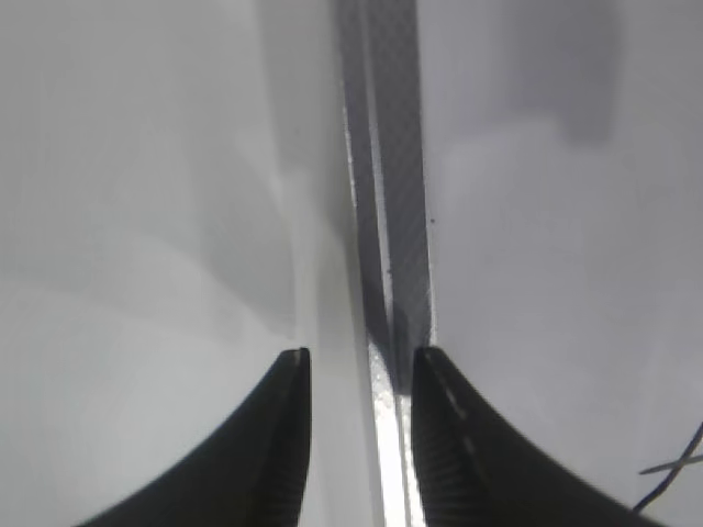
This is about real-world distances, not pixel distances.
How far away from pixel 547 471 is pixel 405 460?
0.266 feet

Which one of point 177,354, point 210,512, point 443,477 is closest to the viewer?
point 210,512

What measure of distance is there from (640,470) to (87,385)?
162 millimetres

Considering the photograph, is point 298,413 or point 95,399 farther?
point 95,399

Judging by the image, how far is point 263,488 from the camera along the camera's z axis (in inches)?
2.72

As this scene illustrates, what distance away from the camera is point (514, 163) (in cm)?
13.7

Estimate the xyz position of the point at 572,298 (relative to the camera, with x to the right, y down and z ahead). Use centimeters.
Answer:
(6.0, 1.4, 14.8)

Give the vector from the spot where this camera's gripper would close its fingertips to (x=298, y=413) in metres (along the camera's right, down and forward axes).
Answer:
(-0.012, -0.005, -0.022)

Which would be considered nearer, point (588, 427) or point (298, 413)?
point (298, 413)

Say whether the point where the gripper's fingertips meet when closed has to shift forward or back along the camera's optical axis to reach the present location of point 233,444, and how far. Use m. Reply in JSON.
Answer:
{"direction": "back", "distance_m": 0.041}

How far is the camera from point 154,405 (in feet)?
0.51

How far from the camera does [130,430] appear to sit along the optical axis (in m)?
0.16

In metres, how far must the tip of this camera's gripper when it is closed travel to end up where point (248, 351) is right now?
0.04

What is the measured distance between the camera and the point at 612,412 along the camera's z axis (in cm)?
15.7

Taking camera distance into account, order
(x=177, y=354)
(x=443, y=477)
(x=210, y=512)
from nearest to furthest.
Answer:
(x=210, y=512) → (x=443, y=477) → (x=177, y=354)

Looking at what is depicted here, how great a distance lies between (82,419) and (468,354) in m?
0.11

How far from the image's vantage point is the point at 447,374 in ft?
0.33

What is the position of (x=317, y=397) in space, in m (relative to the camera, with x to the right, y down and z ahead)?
(-0.009, 0.043, 0.153)

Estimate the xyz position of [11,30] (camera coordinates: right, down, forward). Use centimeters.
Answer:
(-8.0, -5.1, 12.9)

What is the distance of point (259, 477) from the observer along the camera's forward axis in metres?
0.07

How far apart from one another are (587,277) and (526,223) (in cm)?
2.3

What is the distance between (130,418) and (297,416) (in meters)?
0.08

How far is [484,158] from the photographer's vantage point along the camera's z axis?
136 mm

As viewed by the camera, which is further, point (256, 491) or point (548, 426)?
point (548, 426)

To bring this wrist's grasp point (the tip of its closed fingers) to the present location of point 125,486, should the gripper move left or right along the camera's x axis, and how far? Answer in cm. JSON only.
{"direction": "left", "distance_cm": 6.9}

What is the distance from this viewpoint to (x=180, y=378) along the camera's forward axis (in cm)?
15.2

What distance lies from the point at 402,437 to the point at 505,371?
3.5 cm
